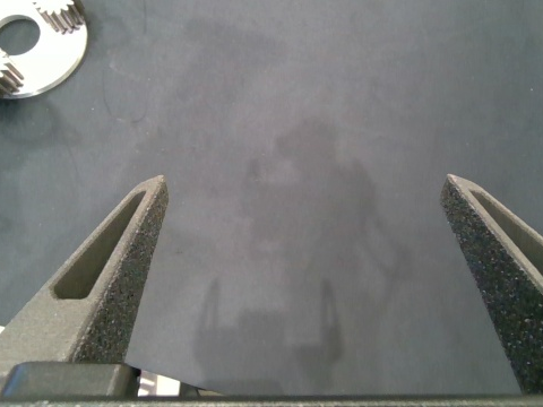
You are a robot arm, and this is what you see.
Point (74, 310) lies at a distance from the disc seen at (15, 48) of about 42.9cm.
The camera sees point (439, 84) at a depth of 40.0cm.
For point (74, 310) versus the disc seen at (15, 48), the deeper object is the disc seen at (15, 48).
